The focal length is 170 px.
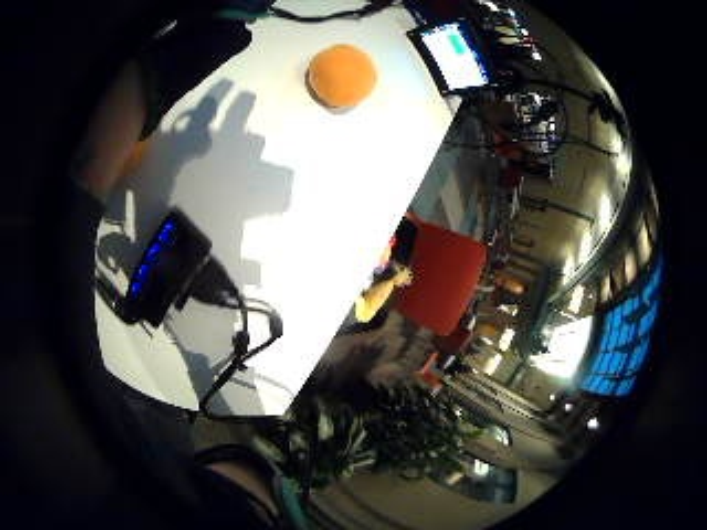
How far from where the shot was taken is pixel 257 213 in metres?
0.116

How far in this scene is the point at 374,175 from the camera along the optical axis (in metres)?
0.169

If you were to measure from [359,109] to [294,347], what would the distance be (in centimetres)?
27.4

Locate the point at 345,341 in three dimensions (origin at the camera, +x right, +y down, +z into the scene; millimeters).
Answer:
(-136, 898, 1620)

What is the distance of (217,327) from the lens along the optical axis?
117mm

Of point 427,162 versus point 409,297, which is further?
point 409,297

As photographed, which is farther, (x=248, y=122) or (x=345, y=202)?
(x=345, y=202)

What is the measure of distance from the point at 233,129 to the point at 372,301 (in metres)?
0.519

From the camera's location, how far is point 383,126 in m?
0.155

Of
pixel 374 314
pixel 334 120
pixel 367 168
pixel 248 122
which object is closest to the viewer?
pixel 248 122

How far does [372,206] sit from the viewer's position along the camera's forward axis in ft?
0.593

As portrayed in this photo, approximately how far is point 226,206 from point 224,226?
1.5cm

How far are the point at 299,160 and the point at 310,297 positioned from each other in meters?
0.132

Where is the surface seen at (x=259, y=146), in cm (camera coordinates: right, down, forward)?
(-7.4, -8.2, 9.9)

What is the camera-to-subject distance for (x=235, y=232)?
10.9 centimetres

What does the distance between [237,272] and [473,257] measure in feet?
2.075

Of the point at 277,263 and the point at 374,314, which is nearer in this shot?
the point at 277,263

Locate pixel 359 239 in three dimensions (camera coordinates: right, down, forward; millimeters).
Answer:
(0, -17, 183)

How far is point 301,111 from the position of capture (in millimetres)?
105

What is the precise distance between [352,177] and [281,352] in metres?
0.210

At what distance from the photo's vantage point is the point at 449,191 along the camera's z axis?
176.0 cm

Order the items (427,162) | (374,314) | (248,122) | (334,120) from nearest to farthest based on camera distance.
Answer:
(248,122) → (334,120) → (427,162) → (374,314)

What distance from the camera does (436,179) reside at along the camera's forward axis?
1.533m
